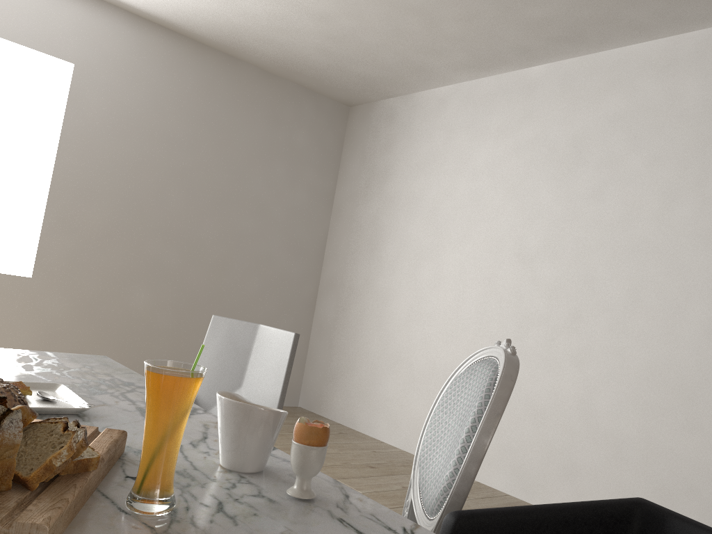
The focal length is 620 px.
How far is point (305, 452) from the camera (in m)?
0.81
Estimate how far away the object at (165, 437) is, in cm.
70.4
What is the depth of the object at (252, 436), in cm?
95.4
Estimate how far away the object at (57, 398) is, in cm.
109.6
